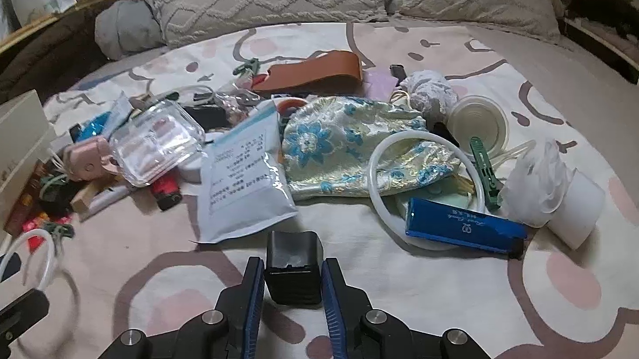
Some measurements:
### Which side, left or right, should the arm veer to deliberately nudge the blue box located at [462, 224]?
right

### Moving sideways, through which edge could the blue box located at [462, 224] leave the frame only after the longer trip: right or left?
left

